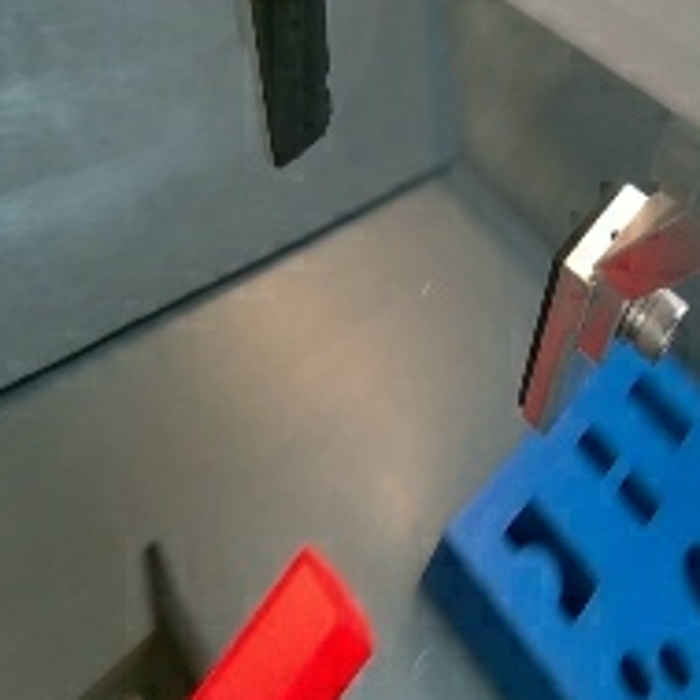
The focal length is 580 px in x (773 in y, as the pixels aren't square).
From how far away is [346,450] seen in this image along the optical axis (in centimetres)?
38.6

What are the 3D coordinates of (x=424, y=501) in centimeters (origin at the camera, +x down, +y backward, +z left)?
(7.5, -37.7, -4.9)

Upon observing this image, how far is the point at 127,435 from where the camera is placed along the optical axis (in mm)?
362

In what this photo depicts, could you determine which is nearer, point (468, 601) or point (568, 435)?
point (468, 601)

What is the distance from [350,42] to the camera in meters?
0.51

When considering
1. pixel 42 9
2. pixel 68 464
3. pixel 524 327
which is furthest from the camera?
pixel 524 327

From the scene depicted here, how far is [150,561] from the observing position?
0.825 feet

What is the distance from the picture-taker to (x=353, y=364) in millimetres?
425

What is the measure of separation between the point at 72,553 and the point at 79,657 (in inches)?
1.73

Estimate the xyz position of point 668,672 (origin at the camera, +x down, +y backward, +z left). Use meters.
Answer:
(0.134, -0.306, -0.176)

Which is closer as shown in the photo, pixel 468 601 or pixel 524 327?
pixel 468 601

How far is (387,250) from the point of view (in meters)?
0.50

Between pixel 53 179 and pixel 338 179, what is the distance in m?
0.22

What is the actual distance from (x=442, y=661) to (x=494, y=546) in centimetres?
6.0

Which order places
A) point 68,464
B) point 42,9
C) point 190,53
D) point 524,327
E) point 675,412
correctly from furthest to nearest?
point 524,327 → point 190,53 → point 675,412 → point 42,9 → point 68,464

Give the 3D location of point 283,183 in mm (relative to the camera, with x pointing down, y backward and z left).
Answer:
(-100, -468, 53)

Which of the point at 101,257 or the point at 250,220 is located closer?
the point at 101,257

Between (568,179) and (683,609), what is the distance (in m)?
0.30

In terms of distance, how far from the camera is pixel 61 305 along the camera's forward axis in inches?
14.66

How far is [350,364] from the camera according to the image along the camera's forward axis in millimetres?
425

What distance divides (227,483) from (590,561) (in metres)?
0.22

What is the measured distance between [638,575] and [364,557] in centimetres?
15.9

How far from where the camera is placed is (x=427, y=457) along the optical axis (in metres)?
0.40
